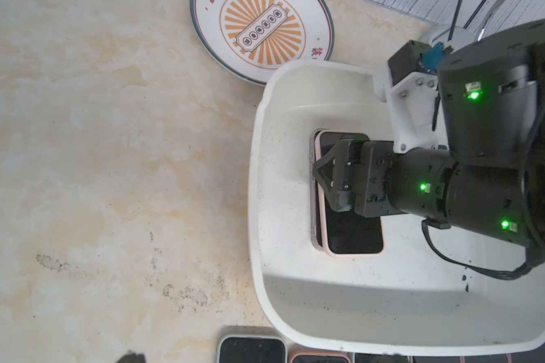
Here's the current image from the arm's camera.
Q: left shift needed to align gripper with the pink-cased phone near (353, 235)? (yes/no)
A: no
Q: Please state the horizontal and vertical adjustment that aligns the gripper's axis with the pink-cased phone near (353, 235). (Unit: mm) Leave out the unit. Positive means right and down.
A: [121, 94]
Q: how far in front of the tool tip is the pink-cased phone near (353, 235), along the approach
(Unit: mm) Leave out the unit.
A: 221
